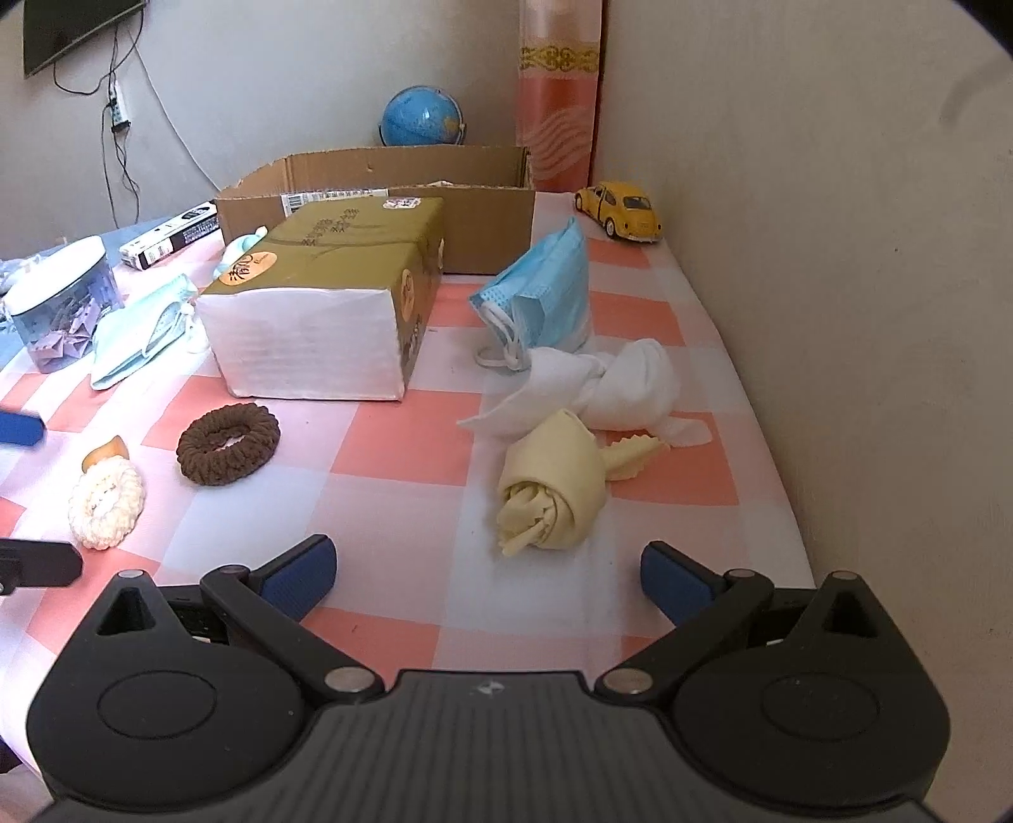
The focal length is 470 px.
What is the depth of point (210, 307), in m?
0.18
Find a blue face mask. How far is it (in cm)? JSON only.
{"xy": [536, 304], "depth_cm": 19.2}
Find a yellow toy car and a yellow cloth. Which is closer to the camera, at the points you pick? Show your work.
Yellow toy car: pixel (620, 207), depth: about 36.5 cm
Yellow cloth: pixel (554, 475), depth: about 14.4 cm
Compare the depths: 14.4 < 36.5
Closer: yellow cloth
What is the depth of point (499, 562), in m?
0.15
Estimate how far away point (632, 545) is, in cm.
15.9
